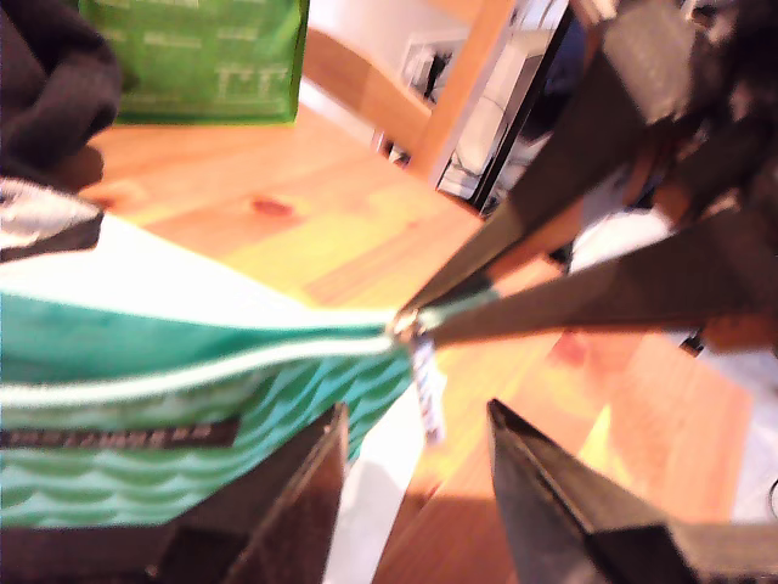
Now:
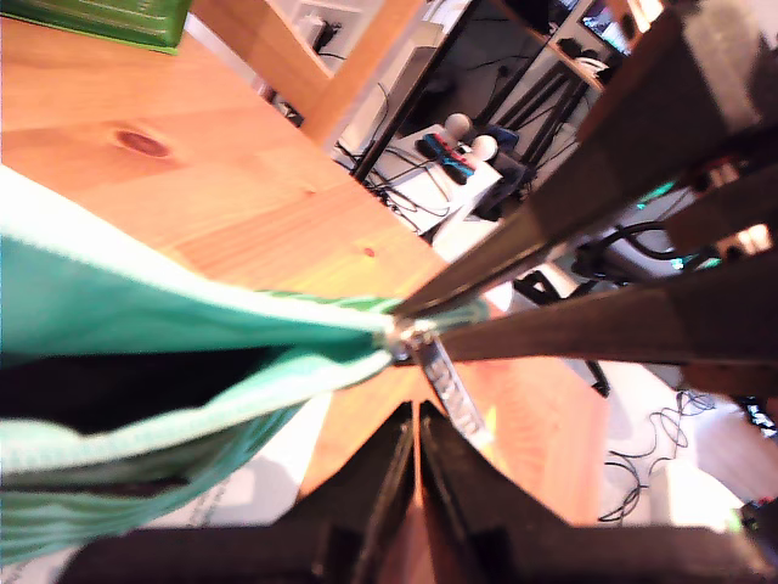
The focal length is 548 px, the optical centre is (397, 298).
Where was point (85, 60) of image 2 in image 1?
[225, 147]
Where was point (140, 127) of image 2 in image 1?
[269, 194]
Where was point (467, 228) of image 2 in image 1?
[610, 226]
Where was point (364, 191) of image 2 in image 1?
[466, 214]
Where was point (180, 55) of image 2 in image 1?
[297, 126]
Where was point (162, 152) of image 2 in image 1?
[286, 212]
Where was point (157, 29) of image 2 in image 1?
[276, 109]
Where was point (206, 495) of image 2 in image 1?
hidden
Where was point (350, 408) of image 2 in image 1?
[456, 412]
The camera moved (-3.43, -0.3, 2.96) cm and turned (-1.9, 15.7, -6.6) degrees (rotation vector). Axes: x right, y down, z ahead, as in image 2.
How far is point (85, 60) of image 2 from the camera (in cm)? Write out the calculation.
Match in image 1: (225, 147)
Lens distortion: small
Corrected for the turn = (225, 147) rotated by (1.9, -15.7, 6.6) degrees = (60, 74)
Shift in x = 60 - 85 = -25 px
Pixels from centre = 60 - 397 = -337 px
Depth = (focal length × move right - pixels from centre × move ahead) / shift = (548 × (-3.43) - (-337) × 2.96) / (-25) = (-1879.64 - (-997.52)) / (-25) = -882.12 / (-25) = 35.3 cm
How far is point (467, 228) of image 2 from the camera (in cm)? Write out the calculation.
Match in image 1: (610, 226)
Lens distortion: small
Corrected for the turn = (610, 226) rotated by (1.9, -15.7, 6.6) degrees = (458, 228)
Shift in x = 458 - 467 = -9 px, too small to triangulate
Depth ≈ 213.4 cm
